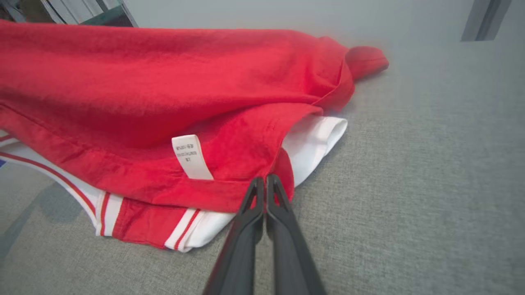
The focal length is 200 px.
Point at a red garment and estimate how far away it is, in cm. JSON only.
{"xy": [110, 89], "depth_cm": 12.9}
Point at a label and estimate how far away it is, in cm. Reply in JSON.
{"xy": [186, 144], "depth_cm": 12.0}
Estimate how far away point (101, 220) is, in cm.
15.4
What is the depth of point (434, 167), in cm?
12.6
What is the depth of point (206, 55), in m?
0.162
